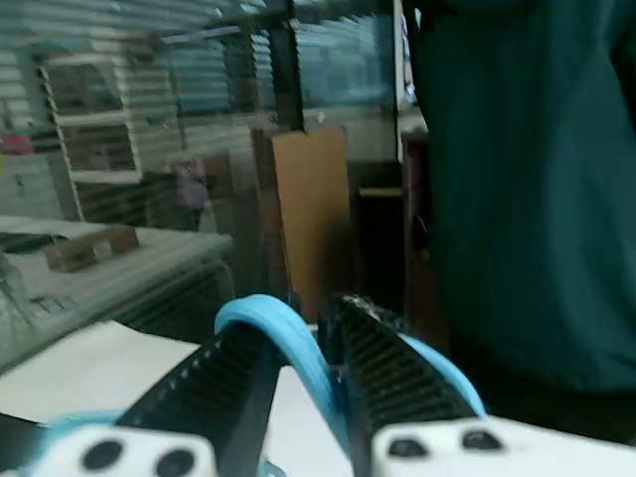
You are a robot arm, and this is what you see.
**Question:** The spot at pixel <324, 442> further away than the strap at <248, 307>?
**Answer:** yes

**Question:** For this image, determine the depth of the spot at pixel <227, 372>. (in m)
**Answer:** 0.098 meters

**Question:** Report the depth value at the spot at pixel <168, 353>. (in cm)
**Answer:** 68.1 centimeters

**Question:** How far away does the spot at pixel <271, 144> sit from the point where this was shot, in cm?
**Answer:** 122.4 centimeters

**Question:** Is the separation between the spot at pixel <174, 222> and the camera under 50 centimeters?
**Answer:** no

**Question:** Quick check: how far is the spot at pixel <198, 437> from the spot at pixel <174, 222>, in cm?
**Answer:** 102.1 centimeters

